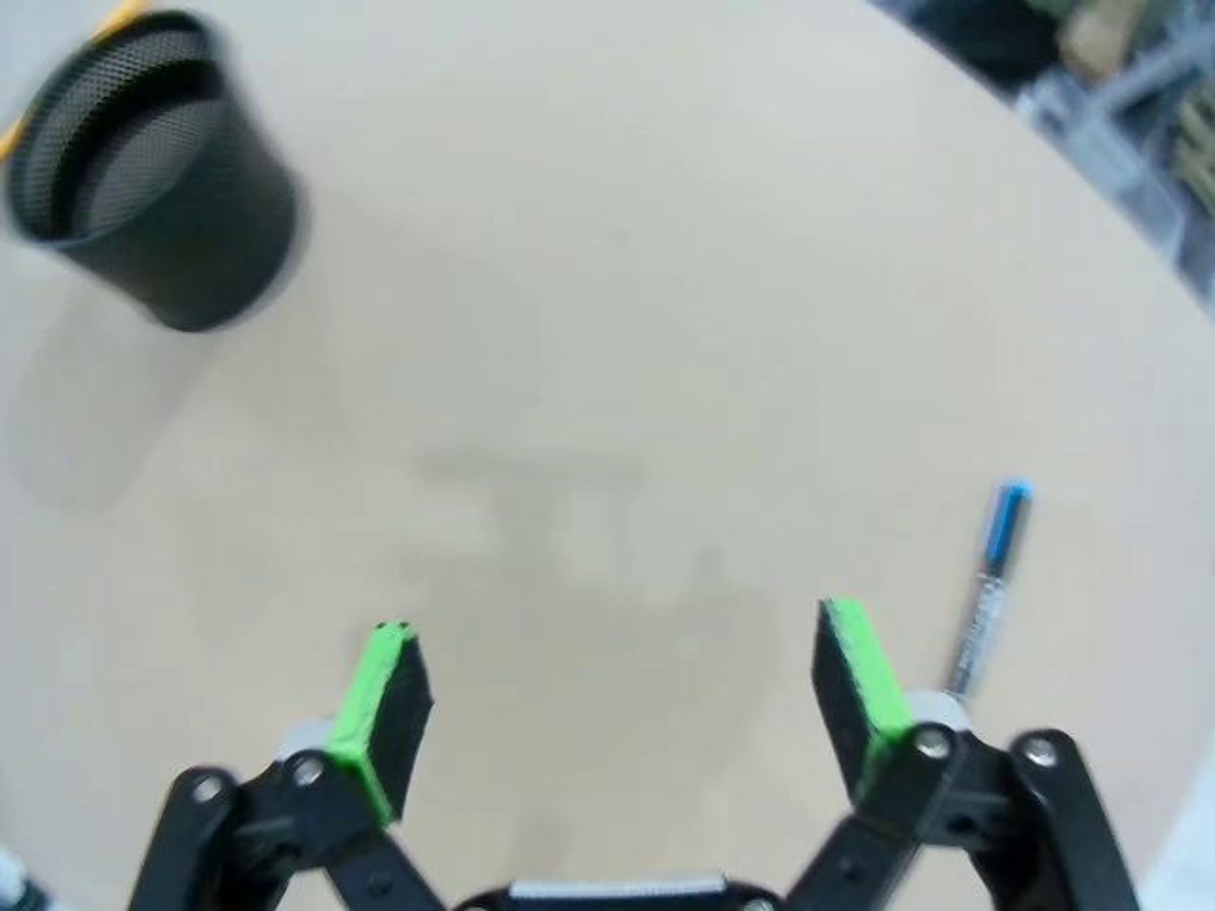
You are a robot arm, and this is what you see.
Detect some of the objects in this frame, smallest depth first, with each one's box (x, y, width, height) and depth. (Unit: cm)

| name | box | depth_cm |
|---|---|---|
| black mesh pen holder | [8, 11, 288, 319] | 19.9 |
| blue marker | [947, 480, 86, 222] | 27.7 |

